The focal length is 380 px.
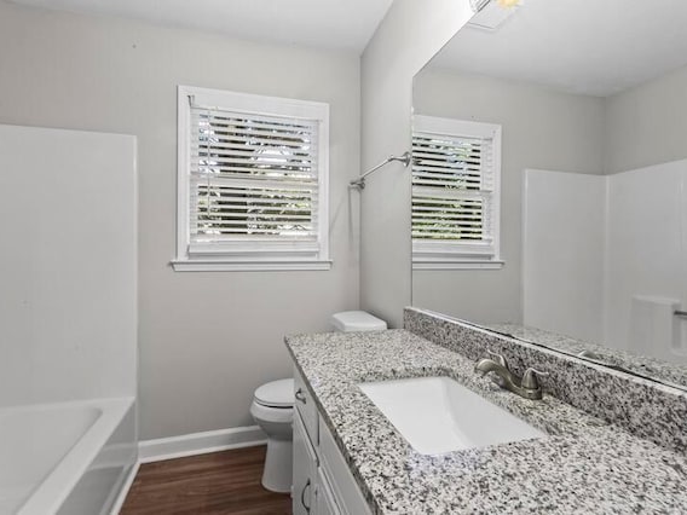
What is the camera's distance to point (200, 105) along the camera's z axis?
2251 millimetres

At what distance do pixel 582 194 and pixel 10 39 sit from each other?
2752 mm

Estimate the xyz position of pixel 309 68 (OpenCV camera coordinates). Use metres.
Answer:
(-0.22, -1.22, 2.44)

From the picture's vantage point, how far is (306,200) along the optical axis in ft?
8.07

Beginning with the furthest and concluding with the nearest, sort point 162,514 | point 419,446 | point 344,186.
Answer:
1. point 344,186
2. point 162,514
3. point 419,446

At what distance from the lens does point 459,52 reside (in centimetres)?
142

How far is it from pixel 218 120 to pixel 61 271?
1.20 metres

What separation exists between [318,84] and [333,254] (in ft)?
3.64

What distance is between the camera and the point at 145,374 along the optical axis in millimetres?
2204

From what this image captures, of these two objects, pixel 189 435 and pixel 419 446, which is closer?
pixel 419 446

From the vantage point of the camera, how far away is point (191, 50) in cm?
225

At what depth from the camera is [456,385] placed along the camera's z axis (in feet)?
3.74

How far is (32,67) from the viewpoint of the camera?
6.71 feet

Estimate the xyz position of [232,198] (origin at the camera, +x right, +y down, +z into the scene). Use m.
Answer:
(-0.67, -0.36, 2.33)

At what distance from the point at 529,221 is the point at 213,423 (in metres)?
2.11

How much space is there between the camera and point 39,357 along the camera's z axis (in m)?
2.01

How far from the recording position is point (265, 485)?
195cm

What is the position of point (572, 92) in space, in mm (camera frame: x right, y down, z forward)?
(619, -445, 1002)

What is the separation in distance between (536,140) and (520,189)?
146mm

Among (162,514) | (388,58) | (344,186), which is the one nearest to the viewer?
(162,514)

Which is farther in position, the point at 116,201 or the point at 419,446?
the point at 116,201

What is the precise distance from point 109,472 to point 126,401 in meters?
0.41
